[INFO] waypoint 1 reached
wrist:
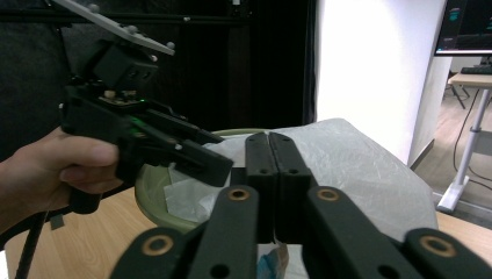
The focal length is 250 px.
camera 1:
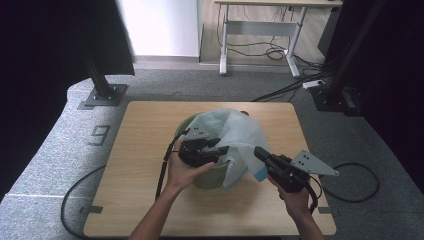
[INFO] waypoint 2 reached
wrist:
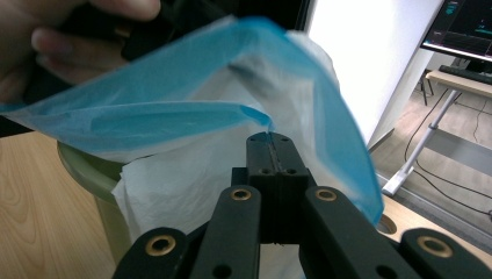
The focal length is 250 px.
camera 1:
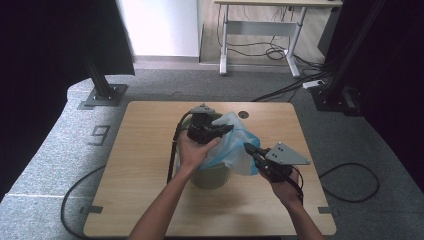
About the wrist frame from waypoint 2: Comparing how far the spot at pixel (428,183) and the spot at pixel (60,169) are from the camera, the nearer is the spot at pixel (60,169).
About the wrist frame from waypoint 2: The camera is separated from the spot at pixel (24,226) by 31.3 cm.
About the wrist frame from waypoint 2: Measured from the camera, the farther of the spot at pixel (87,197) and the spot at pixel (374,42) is the spot at pixel (374,42).
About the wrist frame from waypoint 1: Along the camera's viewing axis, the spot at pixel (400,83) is 155.0 cm out.
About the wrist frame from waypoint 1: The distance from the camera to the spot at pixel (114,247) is 43.1 cm.
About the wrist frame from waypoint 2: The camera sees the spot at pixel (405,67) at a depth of 148.8 cm.
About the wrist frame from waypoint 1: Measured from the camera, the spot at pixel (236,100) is 172.3 cm away.
